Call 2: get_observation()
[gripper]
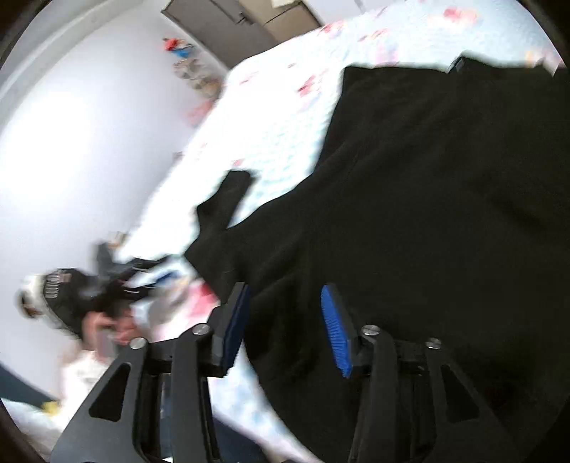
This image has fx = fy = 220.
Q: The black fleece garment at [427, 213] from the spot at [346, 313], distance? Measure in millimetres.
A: 131 mm
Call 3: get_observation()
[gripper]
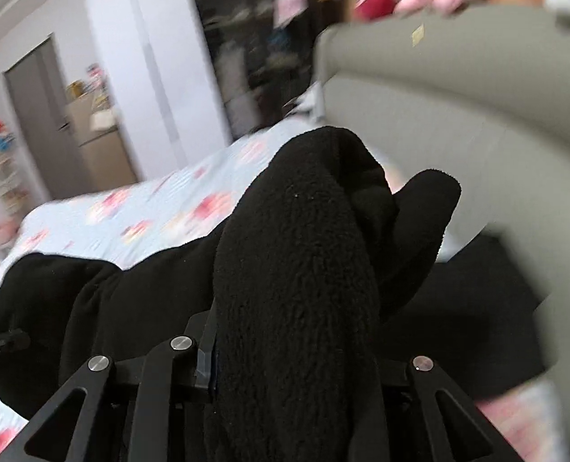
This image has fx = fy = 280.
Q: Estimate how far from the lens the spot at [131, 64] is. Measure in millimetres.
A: 1592 mm
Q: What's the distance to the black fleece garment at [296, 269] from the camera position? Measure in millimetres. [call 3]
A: 73 mm
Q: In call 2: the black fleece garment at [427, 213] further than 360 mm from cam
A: No
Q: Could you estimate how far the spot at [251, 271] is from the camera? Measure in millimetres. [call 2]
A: 230 mm
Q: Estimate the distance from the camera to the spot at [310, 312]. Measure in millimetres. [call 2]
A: 181 mm
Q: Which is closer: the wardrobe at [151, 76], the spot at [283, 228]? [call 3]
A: The spot at [283, 228]
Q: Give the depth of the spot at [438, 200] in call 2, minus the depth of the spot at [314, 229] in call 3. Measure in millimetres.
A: 80 mm
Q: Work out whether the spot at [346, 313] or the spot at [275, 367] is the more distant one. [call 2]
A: The spot at [275, 367]
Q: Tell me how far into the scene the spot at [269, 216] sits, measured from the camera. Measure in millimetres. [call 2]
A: 253 mm
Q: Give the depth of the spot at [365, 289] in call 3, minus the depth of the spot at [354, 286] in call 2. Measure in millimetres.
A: -100 mm
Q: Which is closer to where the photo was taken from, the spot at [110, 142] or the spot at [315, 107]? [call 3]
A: The spot at [315, 107]
